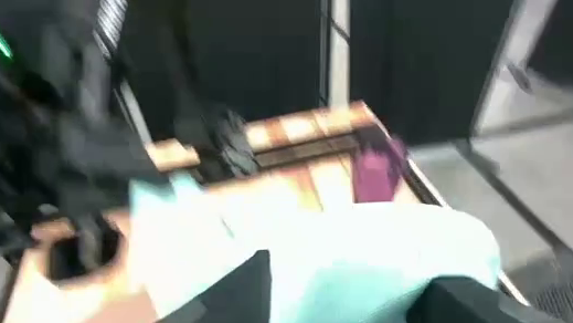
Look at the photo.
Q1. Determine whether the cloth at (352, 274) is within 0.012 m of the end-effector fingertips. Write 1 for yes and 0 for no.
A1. 0

